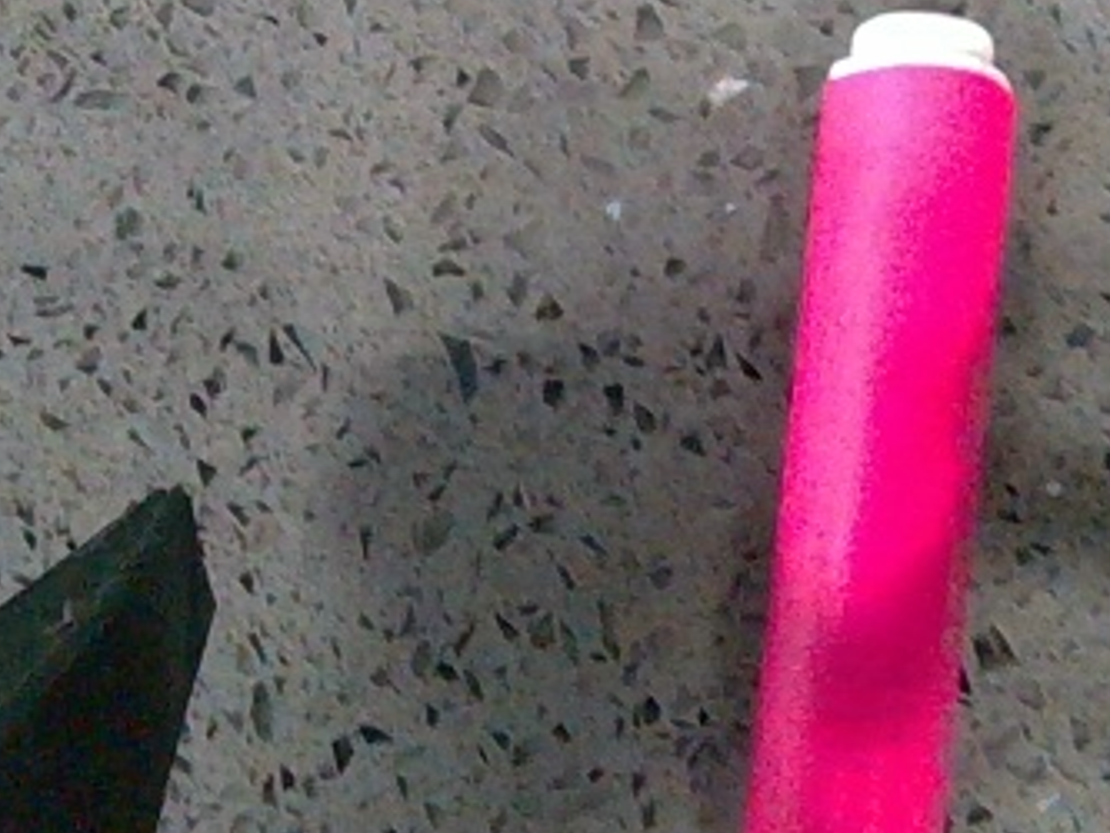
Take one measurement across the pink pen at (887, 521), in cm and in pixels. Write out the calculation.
True size ≈ 1.4 cm
Opposite edges: (782, 511), (971, 530)
Size in the image = √((971 − 782)² + (530 − 511)²) = 190 px
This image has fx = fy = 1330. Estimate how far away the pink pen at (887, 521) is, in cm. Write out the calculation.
Depth = focal length × true size / size in the image = 1330 × 1.4 / 190 = 9.8 cm
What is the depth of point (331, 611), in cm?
11.1
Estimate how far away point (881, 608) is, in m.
0.096
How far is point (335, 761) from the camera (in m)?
0.109
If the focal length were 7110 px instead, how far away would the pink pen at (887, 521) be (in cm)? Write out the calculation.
Depth = focal length × true size / size in the image = 7110 × 1.4 / 190 = 52.4 cm
